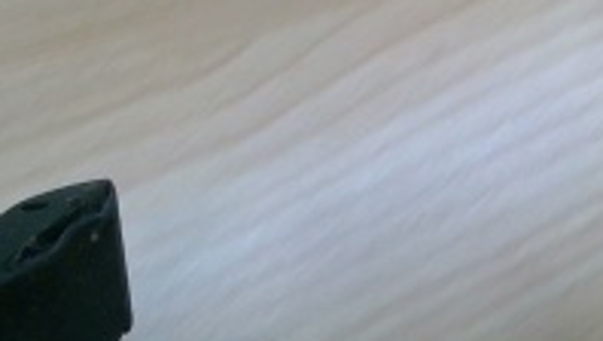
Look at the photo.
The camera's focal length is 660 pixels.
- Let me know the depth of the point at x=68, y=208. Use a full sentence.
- The point at x=68, y=208 has a depth from the camera of 8.1 centimeters.
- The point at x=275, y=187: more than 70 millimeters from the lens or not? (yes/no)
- yes
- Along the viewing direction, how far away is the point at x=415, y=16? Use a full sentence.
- The point at x=415, y=16 sits 14.8 centimeters from the camera.
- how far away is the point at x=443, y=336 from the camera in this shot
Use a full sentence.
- In camera coordinates, the point at x=443, y=336 has a depth of 11.3 centimeters.
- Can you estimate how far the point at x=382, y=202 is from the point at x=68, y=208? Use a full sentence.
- The real-world distance between the point at x=68, y=208 and the point at x=382, y=202 is approximately 6.2 centimeters.
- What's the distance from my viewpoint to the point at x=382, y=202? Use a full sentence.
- The distance between the lens and the point at x=382, y=202 is 12.6 centimeters.
